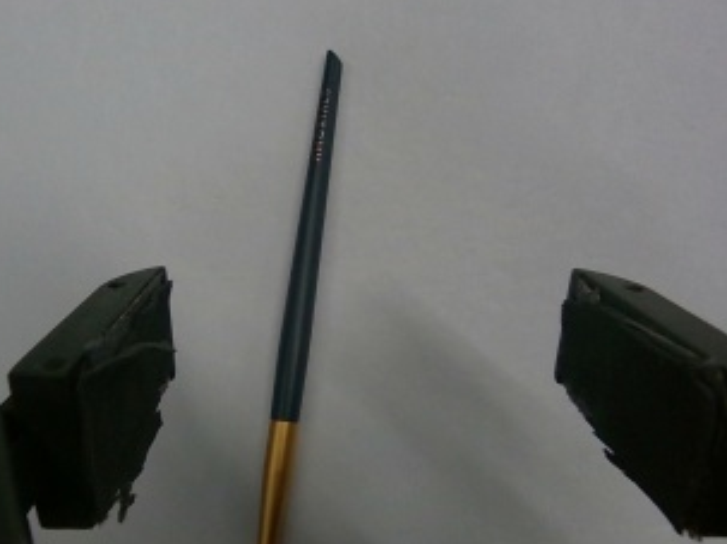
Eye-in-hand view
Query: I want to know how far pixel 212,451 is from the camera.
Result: Approximately 13.5 cm
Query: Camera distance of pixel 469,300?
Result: Approximately 14.6 cm
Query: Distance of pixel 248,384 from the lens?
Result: Approximately 13.9 cm
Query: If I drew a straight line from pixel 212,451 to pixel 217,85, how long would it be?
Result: Approximately 10.8 cm
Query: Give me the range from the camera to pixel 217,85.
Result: Approximately 15.8 cm
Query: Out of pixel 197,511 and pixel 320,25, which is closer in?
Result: Pixel 197,511
